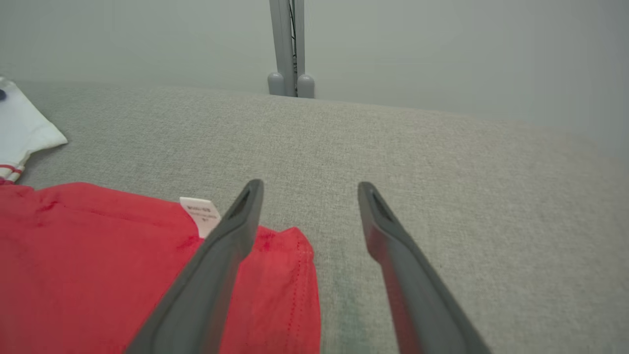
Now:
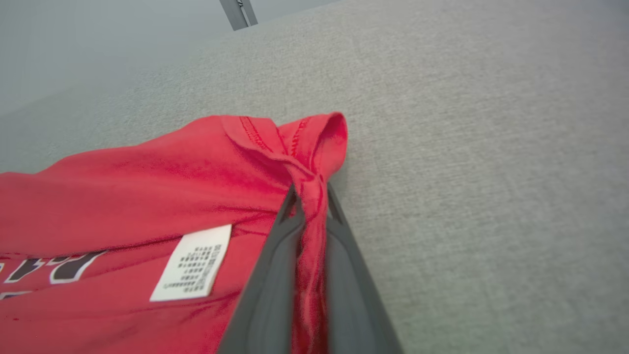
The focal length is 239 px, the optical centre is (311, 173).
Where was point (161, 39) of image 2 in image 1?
[197, 44]
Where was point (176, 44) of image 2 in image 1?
[212, 54]
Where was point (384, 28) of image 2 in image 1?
[468, 218]
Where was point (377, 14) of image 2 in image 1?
[459, 181]
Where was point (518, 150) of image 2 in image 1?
out of view
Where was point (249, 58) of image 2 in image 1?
[292, 189]
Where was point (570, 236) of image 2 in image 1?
out of view
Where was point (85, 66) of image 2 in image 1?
[106, 40]
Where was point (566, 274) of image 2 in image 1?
out of view
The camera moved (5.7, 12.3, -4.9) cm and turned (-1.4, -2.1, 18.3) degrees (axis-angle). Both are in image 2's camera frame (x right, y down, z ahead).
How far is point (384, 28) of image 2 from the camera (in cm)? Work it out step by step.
In image 1: (468, 218)
Lens distortion: small
With the camera's turn undone = (468, 218) rotated by (1.4, 2.1, -18.3) degrees = (486, 159)
Disparity in y = 159 - 28 = 131 px
Pixels from centre = 159 - 173 = -14 px
Depth = (focal length * move down - pixels from centre * move ahead) / disparity = (239 * 12.3 - (-14) * (-4.9)) / 131 = (2939.7 - 68.6) / 131 = 2871.1 / 131 = 21.9 cm
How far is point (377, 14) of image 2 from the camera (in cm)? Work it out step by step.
In image 1: (459, 181)
Lens distortion: small
With the camera's turn undone = (459, 181) rotated by (1.4, 2.1, -18.3) degrees = (465, 126)
Disparity in y = 126 - 14 = 112 px
Pixels from centre = 126 - 173 = -47 px
Depth = (focal length * move down - pixels from centre * move ahead) / disparity = (239 * 12.3 - (-47) * (-4.9)) / 112 = (2939.7 - 230.3) / 112 = 2709.4 / 112 = 24.2 cm
